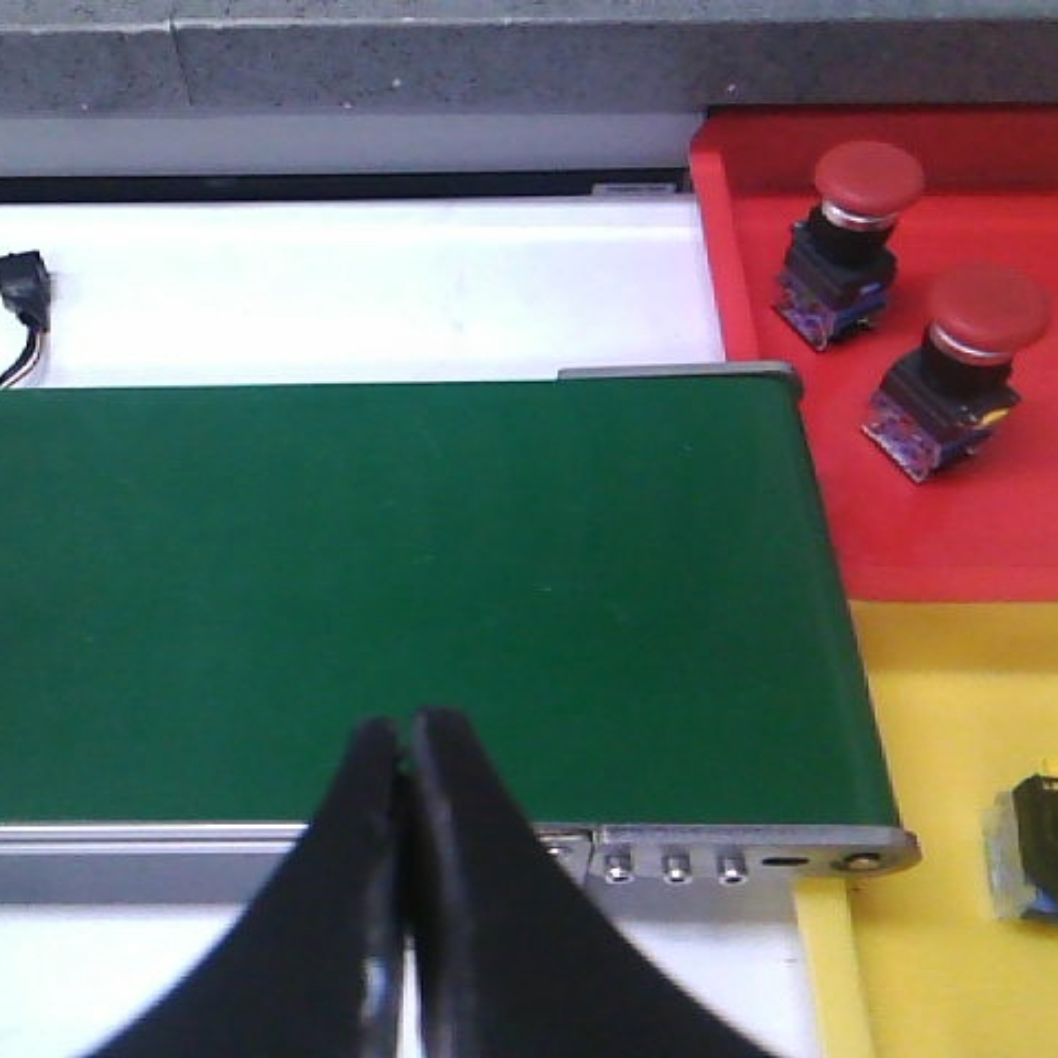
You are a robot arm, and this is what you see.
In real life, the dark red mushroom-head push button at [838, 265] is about 8cm long.
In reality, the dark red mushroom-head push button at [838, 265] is 4cm wide.
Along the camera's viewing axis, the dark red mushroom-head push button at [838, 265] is 42cm out.
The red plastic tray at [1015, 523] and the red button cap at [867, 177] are 13cm apart.
